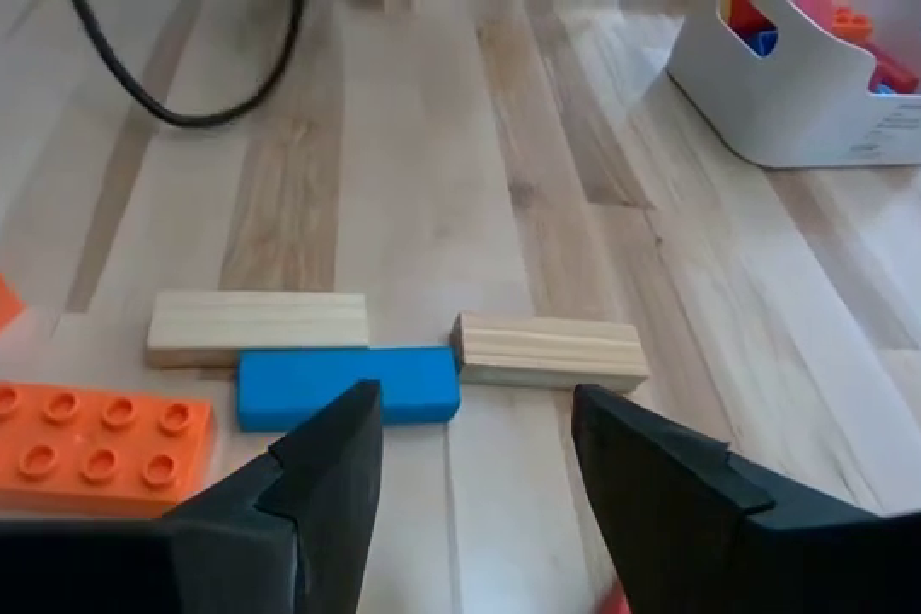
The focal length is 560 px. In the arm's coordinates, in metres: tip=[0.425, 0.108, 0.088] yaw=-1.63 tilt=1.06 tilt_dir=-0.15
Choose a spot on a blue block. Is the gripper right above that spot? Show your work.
Blue block: at (294, 381)
Going straight down, the gripper lands at: (417, 543)
Offset right in the picture ≈ -0.046 m
Offset up in the picture ≈ 0.045 m
Picture right, in the arm's axes = (cos(yaw), sin(yaw)) = (cos(-1.63), sin(-1.63)) = (-0.059, -0.998)
Picture up, in the arm's axes = (-sin(yaw), cos(yaw)) = (0.998, -0.059)
Move = offset right · picture right + offset up · picture up = -0.046 · (-0.059, -0.998) + 0.045 · (0.998, -0.059) = (0.048, 0.043) m
Target = tip + move = (0.425, 0.108) + (0.048, 0.043) = (0.473, 0.151) m
Length of the move = √(0.048² + 0.043²) = 0.064 m
Lined up (within 0.02 m)? 0.064 ≥ 0.02, so no
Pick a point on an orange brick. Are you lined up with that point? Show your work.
Orange brick: at (98, 452)
Going straight down, the gripper lands at: (417, 543)
Offset right in the picture ≈ -0.095 m
Offset up in the picture ≈ 0.011 m
Picture right, in the arm's axes = (cos(yaw), sin(yaw)) = (cos(-1.63), sin(-1.63)) = (-0.059, -0.998)
Picture up, in the arm's axes = (-sin(yaw), cos(yaw)) = (0.998, -0.059)
Move = offset right · picture right + offset up · picture up = -0.095 · (-0.059, -0.998) + 0.011 · (0.998, -0.059) = (0.017, 0.094) m
Target = tip + move = (0.425, 0.108) + (0.017, 0.094) = (0.442, 0.202) m
Length of the move = √(0.017² + 0.094²) = 0.096 m
Lined up (within 0.02 m)? 0.096 ≥ 0.02, so no
